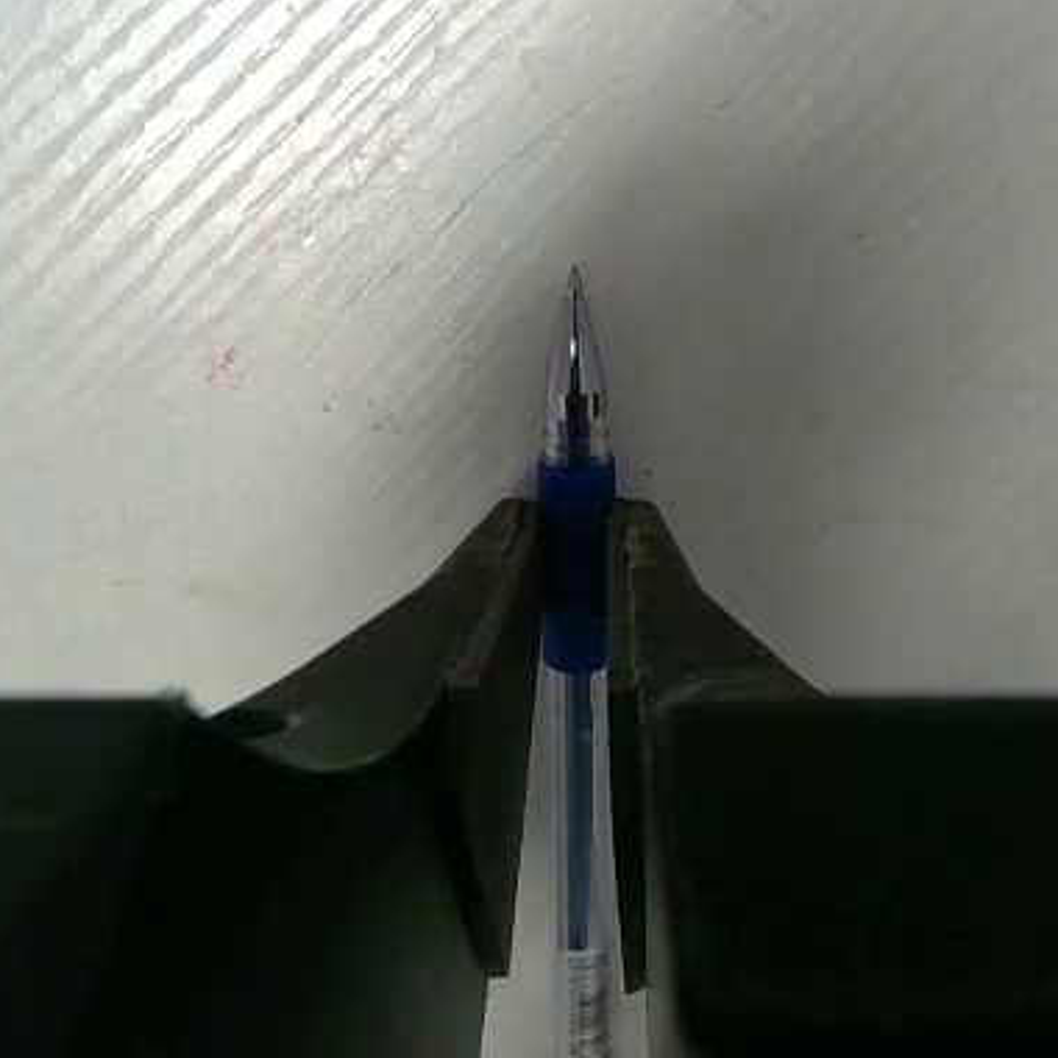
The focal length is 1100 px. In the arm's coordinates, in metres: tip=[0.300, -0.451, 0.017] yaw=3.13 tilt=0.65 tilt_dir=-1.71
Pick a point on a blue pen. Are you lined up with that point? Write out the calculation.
Blue pen: at (574, 474)
Going straight down, the gripper lands at: (574, 523)
Gap right in the image ≈ -0.001 m
Gap up in the image ≈ 0.009 m
Image right, in the arm's axes = (cos(yaw), sin(yaw)) = (cos(3.13), sin(3.13)) = (-1.000, 0.012)
Image up, in the arm's axes = (-sin(yaw), cos(yaw)) = (-0.012, -1.000)
Move = gap right × image right + gap up × image up = -0.001 × (-1.000, 0.012) + 0.009 × (-0.012, -1.000) = (0.001, -0.009) m
Goal = tip + move = (0.300, -0.451) + (0.001, -0.009) = (0.301, -0.460) m
Distance to move = √(0.001² + (-0.009)²) = 0.009 m
Lined up (within 0.02 m)? 0.009 < 0.02, so yes
